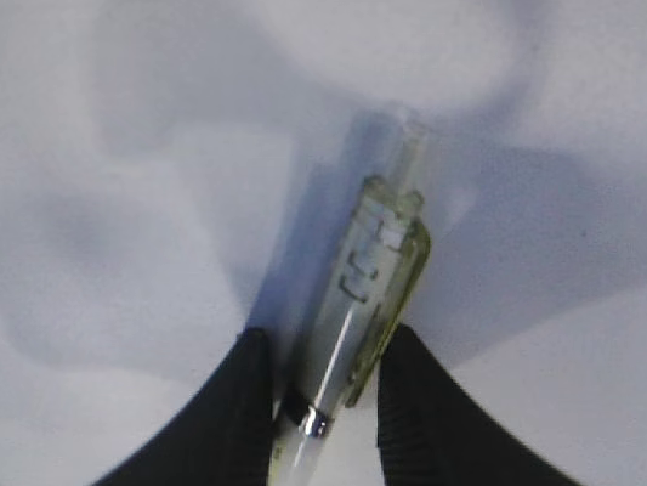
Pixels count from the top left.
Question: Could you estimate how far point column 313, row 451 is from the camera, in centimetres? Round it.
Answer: About 13cm from the camera.

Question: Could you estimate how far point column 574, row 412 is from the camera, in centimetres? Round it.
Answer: About 13cm from the camera.

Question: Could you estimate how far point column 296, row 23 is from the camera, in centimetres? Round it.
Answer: About 9cm from the camera.

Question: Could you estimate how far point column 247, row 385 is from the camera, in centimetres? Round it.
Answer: About 9cm from the camera.

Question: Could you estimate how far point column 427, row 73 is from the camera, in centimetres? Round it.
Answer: About 9cm from the camera.

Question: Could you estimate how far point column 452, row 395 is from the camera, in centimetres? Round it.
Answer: About 9cm from the camera.

